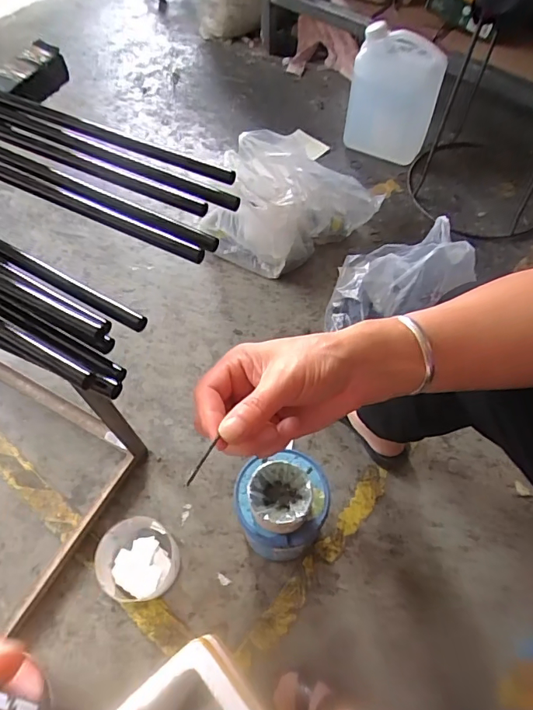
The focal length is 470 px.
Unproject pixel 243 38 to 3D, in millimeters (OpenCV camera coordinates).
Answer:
(-74, -1018, 1519)

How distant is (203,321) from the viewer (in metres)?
0.96

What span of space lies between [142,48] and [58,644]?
152.7 cm

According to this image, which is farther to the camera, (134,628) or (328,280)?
(328,280)

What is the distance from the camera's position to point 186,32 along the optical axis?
58.63 inches

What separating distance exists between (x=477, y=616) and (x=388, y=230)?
0.80 m

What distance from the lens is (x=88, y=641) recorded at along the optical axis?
0.71 meters

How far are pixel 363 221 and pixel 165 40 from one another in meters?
0.96

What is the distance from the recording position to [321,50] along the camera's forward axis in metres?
1.47

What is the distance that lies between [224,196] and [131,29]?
4.845 ft

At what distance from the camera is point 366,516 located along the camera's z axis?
0.77m

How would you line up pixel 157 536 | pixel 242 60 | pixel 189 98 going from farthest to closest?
pixel 242 60
pixel 189 98
pixel 157 536

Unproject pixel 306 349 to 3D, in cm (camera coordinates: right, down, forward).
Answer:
(2.6, -0.3, 30.9)

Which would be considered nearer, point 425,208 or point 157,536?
point 157,536

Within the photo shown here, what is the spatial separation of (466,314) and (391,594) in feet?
1.79

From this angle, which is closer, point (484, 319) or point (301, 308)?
point (484, 319)

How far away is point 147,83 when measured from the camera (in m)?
1.35

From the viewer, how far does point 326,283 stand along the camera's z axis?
101.6 centimetres

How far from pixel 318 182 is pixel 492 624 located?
2.786ft

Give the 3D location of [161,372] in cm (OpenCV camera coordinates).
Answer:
(-20.2, 3.4, 90.8)

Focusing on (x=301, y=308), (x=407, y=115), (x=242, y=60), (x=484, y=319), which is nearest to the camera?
(x=484, y=319)

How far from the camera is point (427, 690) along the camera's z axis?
2.053 feet

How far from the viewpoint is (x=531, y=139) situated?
4.234ft
